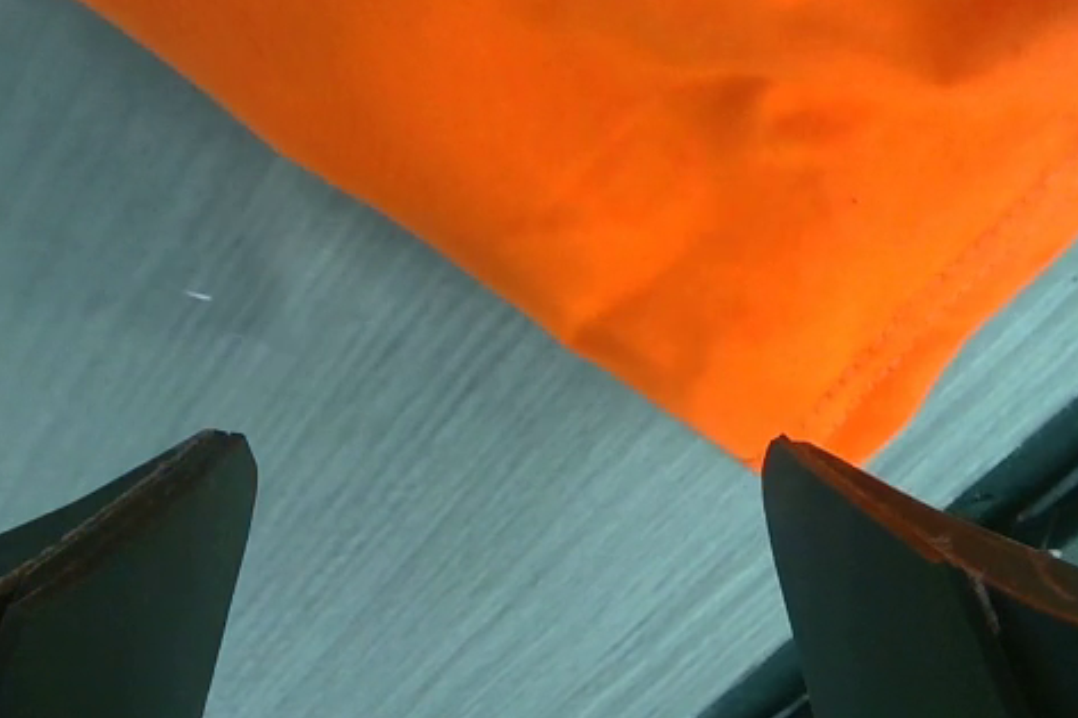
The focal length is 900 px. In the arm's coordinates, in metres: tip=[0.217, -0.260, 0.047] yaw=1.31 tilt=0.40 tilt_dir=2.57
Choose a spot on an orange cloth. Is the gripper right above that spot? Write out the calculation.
Orange cloth: pixel (755, 78)
Going straight down, the gripper lands at: (485, 355)
Error right in the image ≈ 0.046 m
Error up in the image ≈ 0.055 m
Image right, in the arm's axes = (cos(yaw), sin(yaw)) = (cos(1.31), sin(1.31)) = (0.258, 0.966)
Image up, in the arm's axes = (-sin(yaw), cos(yaw)) = (-0.966, 0.258)
Move = error right × image right + error up × image up = 0.046 × (0.258, 0.966) + 0.055 × (-0.966, 0.258) = (-0.041, 0.059) m
Goal = tip + move = (0.217, -0.260) + (-0.041, 0.059) = (0.176, -0.201) m
Length of the move = √((-0.041)² + 0.059²) = 0.072 m
Lined up (within 0.02 m)? 0.072 ≥ 0.02, so no
